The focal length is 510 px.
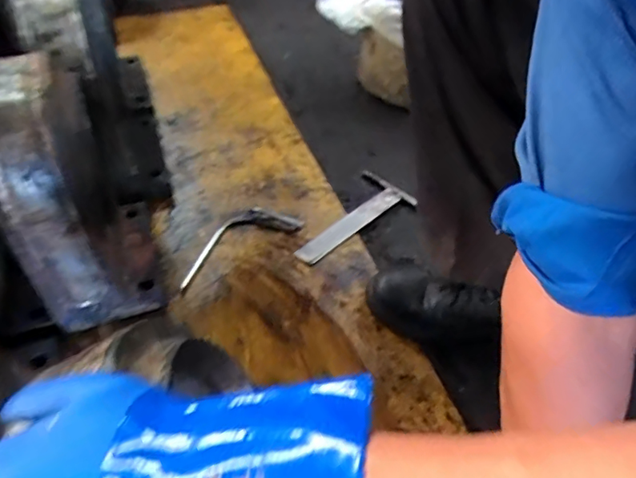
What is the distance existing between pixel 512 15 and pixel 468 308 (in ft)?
1.164

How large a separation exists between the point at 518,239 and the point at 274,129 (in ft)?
2.663

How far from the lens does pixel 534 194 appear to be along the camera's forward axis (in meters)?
0.313

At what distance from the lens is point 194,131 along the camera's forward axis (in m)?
1.073

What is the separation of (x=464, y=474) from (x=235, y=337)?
53.1 cm

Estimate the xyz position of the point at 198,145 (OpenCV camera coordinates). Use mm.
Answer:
(-241, -187, 1028)

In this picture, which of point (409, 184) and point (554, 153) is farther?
point (409, 184)

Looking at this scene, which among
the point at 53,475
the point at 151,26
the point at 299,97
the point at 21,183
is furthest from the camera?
the point at 151,26

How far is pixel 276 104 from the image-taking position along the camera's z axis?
1136mm

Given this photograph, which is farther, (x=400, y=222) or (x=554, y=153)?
(x=400, y=222)

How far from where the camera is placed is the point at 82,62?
686mm

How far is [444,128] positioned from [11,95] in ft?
1.444

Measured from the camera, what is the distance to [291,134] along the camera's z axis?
3.476 ft

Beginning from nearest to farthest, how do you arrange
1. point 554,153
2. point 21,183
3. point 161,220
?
point 554,153 → point 21,183 → point 161,220

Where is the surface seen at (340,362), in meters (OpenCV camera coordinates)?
(0.029, 0.164, 0.679)

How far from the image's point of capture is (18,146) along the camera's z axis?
1.611 ft

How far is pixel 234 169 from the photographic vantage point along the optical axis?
0.961 metres

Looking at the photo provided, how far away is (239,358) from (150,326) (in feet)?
0.981

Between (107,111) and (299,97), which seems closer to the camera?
(107,111)

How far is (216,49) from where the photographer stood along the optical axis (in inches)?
51.99

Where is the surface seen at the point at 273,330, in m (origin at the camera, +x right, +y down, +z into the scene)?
(-0.061, 0.125, 0.699)

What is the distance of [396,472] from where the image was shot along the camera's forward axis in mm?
193

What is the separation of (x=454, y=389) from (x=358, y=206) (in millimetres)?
360
